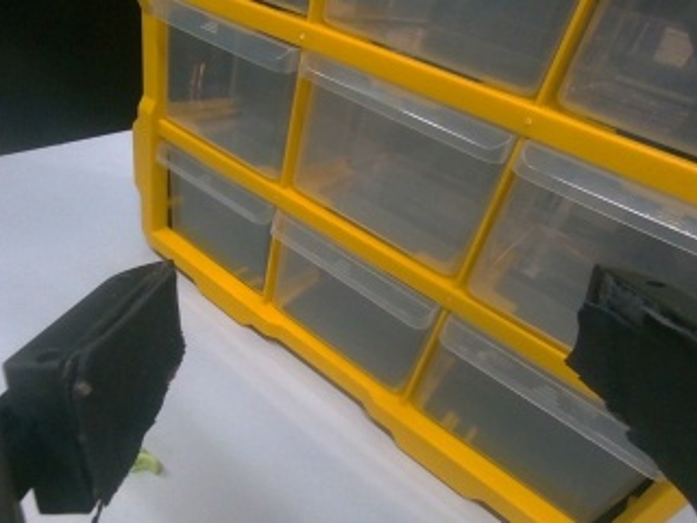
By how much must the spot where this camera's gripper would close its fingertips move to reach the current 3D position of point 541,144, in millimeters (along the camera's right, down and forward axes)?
(73, -53, 80)

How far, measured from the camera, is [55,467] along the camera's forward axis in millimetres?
63

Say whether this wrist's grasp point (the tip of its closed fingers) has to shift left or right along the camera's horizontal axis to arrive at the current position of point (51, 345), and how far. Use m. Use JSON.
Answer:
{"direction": "left", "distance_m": 0.046}

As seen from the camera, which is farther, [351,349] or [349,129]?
[351,349]

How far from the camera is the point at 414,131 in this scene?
0.229m

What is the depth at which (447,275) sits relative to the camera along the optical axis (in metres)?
0.248

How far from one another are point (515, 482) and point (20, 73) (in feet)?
1.898

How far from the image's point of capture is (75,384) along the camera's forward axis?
0.060 metres

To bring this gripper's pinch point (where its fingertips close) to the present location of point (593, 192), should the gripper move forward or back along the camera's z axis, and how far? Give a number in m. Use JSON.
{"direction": "forward", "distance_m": 0.071}

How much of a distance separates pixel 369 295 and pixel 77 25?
471 millimetres

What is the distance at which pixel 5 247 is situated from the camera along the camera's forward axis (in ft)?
1.207

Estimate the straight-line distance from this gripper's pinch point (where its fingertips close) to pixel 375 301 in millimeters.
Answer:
153

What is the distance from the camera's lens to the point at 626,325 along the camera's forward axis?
0.274 feet

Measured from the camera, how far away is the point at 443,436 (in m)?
0.284

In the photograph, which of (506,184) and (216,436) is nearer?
(506,184)

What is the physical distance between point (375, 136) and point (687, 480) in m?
0.200

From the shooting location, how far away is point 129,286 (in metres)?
0.081

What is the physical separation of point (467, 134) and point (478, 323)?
0.093 meters

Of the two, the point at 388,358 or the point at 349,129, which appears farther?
the point at 388,358

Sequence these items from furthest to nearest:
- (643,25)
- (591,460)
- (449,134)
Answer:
1. (591,460)
2. (449,134)
3. (643,25)

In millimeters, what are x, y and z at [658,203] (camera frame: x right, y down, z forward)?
(112, -21, 175)

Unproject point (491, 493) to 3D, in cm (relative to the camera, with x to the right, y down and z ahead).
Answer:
(7.9, 13.0, 26.7)

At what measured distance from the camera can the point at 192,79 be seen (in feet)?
1.002

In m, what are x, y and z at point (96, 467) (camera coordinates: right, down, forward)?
(-0.036, 0.029, 0.065)

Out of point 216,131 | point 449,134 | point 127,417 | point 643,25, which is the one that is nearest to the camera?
point 127,417

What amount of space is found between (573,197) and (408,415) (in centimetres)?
16.6

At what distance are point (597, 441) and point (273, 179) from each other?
0.727 feet
